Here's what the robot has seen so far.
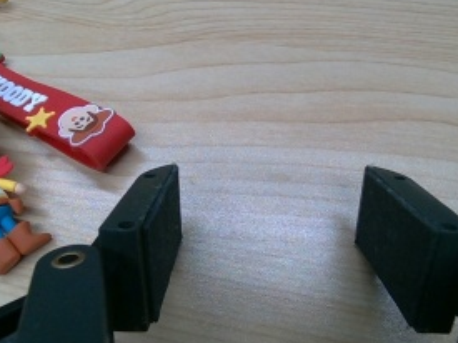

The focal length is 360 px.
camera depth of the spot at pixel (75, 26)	15.9 cm
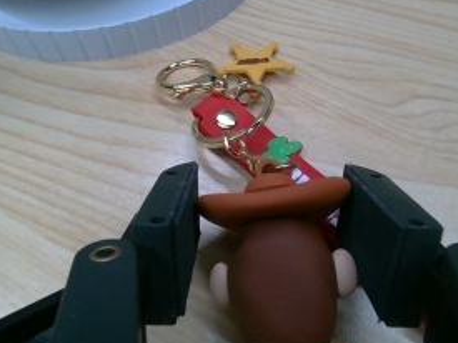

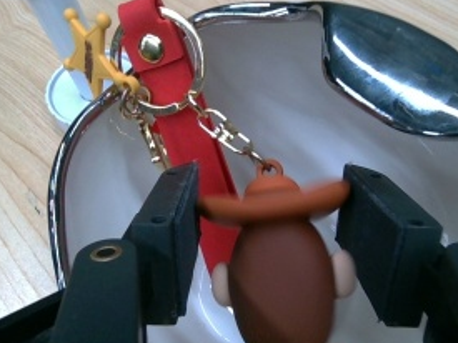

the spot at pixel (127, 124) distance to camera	10.5 cm
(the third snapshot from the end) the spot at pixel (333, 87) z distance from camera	13.8 cm
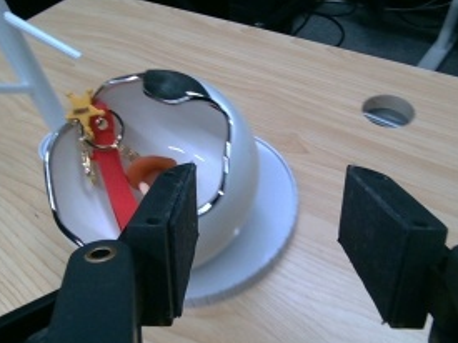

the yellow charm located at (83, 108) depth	24.7 cm
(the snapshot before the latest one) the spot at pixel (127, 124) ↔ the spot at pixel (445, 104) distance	8.0 cm
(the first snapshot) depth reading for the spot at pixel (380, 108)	13.2 cm
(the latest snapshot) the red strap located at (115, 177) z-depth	26.2 cm
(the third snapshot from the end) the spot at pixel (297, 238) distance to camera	7.9 cm
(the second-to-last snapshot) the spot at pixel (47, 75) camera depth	24.1 cm
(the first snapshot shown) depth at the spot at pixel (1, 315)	6.2 cm
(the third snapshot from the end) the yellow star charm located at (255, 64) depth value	14.6 cm
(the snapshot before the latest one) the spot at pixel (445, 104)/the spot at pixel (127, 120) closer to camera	The spot at pixel (445, 104)
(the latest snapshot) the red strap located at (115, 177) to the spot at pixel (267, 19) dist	144.3 cm
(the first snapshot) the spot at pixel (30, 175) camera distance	12.0 cm
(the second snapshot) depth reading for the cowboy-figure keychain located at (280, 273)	7.5 cm
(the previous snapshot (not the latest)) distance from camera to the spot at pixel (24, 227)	19.1 cm
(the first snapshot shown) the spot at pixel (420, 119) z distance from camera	12.9 cm
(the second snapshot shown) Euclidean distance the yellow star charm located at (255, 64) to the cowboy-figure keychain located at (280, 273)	9.6 cm
